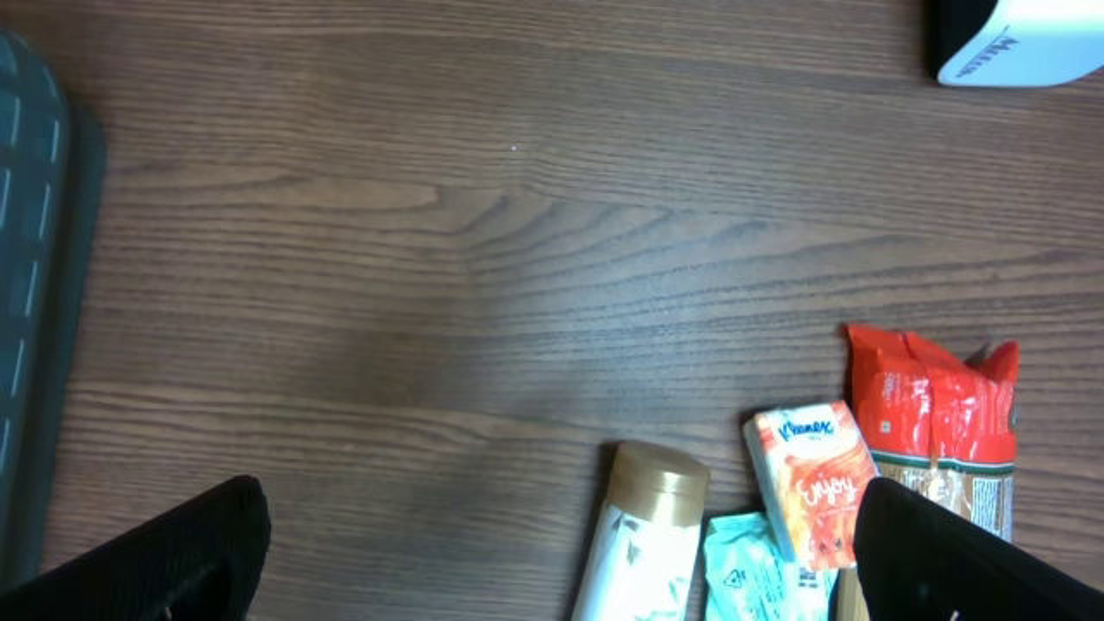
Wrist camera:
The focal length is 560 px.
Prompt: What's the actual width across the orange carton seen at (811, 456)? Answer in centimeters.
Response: About 5.9 cm

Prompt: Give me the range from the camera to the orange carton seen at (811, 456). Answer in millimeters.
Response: About 279 mm

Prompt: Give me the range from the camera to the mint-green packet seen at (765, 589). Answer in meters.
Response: About 0.279 m

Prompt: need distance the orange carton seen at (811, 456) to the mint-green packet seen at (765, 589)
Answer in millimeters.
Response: About 71 mm

